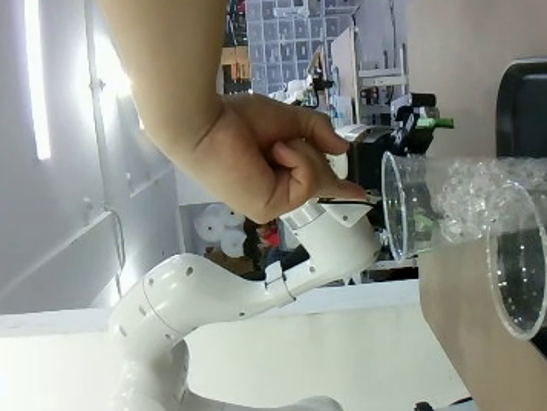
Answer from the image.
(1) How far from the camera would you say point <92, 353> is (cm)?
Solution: 184 cm
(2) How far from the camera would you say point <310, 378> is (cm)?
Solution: 189 cm
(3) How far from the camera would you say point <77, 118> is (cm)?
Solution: 347 cm
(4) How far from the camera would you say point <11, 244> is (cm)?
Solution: 254 cm
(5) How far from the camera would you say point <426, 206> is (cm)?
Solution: 39 cm
